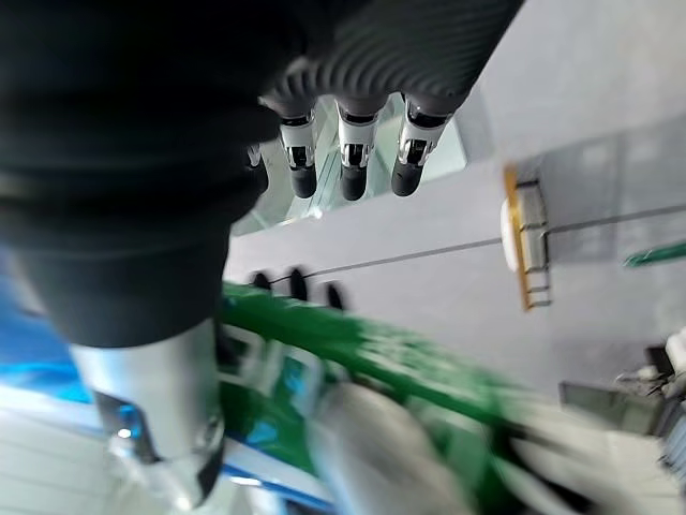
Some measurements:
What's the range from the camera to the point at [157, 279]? About 69 millimetres
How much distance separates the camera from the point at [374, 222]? About 776 millimetres
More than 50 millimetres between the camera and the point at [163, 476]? Yes
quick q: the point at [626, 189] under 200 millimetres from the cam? No
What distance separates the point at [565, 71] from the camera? About 472 millimetres
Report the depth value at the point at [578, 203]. About 626 millimetres
